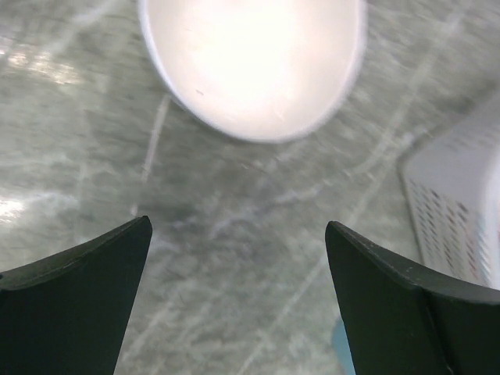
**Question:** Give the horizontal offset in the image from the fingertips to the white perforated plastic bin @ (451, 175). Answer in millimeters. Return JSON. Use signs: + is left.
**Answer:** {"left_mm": -163}

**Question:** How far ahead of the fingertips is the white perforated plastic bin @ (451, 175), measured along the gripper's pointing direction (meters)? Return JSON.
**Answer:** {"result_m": 0.079}

